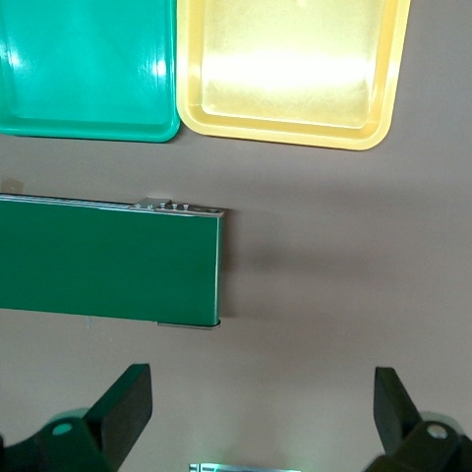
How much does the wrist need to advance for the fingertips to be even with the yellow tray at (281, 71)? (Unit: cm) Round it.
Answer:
34 cm.
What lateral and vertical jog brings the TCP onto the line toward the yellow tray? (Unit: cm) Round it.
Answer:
0 cm right, 23 cm up.
